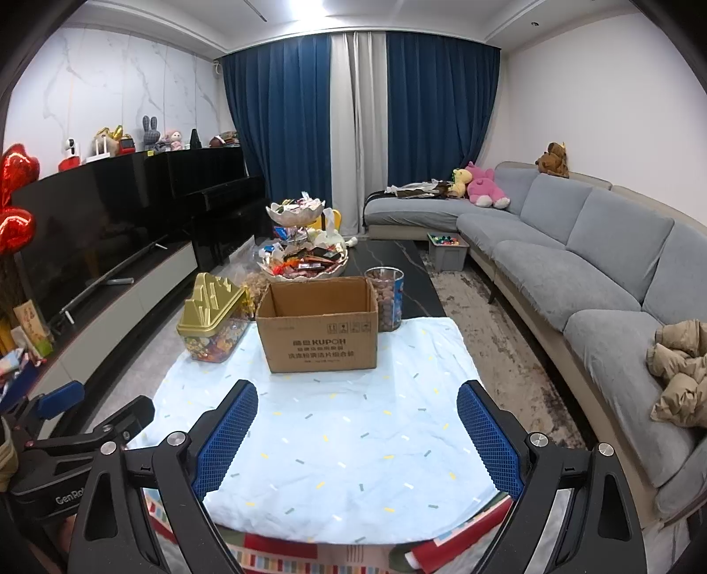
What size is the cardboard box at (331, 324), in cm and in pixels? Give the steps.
True size ≈ 22.7 cm
Edges: (258, 329), (377, 321)
Size in the image = √((377 - 258)² + (329 - 321)²) = 119 px
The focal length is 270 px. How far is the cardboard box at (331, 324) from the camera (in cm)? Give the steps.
Depth = focal length × true size / size in the image = 270 × 22.7 / 119 = 51.5 cm
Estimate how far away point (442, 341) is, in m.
0.639
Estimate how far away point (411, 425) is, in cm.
44.4
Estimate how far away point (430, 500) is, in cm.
31.5
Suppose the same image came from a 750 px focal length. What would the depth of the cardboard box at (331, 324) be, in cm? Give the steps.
Depth = focal length × true size / size in the image = 750 × 22.7 / 119 = 143.1 cm
